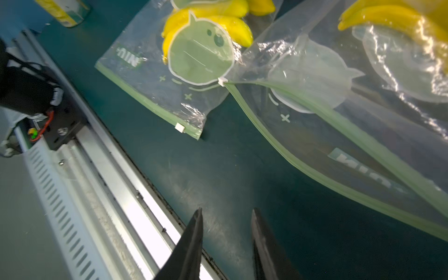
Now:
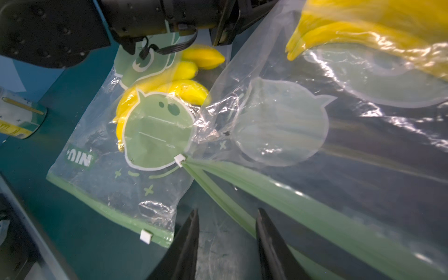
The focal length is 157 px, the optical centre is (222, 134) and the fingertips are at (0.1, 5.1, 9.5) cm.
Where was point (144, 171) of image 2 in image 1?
[186, 82]
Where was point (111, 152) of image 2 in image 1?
[155, 61]
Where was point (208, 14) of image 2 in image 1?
out of view
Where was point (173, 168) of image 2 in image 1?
[209, 87]
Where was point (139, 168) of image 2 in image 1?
[182, 79]
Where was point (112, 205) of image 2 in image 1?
[155, 100]
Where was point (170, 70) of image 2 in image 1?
[224, 3]
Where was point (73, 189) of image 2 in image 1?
[120, 81]
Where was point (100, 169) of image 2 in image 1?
[146, 71]
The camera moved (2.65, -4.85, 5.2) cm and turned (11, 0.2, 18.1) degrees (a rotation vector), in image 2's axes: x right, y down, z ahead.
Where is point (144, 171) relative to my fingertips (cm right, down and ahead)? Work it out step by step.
Same point in image 1: (186, 82)
Lens distortion: small, but non-square pixels can throw off triangulation
Depth by eye ≈ 19.4 cm
Right of the camera ≈ -9.7 cm
Down from the camera ≈ 4.2 cm
From the fingertips = (right, down, depth) - fingertips = (-9.7, 4.2, 19.4) - (0.1, 5.1, 9.5) = (-9.8, -0.9, 9.9) cm
Between the fingers? no
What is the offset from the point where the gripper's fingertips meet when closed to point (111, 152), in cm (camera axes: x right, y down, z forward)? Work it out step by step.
Same point in image 1: (155, 61)
Lens distortion: small, but non-square pixels can throw off triangulation
Depth by eye ≈ 22.5 cm
Right of the camera ≈ -16.0 cm
Down from the camera ≈ 2.4 cm
From the fingertips = (right, down, depth) - fingertips = (-16.0, 2.4, 22.5) - (0.1, 5.1, 9.5) = (-16.1, -2.7, 13.0) cm
Between the fingers? no
